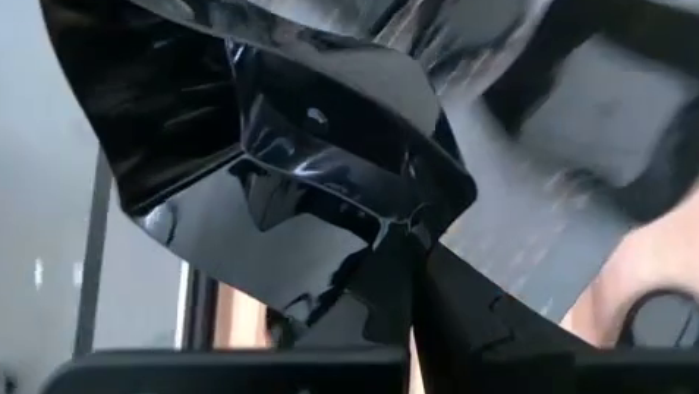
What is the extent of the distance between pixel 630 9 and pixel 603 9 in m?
0.01

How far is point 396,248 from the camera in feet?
0.31

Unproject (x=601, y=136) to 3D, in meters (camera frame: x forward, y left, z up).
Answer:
(0.212, -0.116, 0.028)

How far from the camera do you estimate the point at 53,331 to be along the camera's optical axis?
163.8 cm

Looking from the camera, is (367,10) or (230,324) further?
(230,324)

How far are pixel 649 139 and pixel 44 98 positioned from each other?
2.04 metres

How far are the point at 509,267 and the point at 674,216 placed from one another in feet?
0.58

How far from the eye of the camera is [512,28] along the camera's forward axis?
22.2cm

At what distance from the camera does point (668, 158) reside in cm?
19.8

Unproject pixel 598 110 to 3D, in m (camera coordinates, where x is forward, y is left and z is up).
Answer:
(0.212, -0.115, 0.040)

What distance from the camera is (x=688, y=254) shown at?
0.31 metres

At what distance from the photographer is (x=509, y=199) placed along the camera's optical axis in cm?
22.7

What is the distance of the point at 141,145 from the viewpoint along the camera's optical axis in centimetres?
11.9

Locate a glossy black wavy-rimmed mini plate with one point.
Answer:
(263, 158)

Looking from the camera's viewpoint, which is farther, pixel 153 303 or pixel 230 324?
pixel 153 303

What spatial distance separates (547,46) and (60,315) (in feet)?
6.00

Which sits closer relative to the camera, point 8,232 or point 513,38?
point 513,38

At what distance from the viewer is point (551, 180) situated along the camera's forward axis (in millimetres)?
221
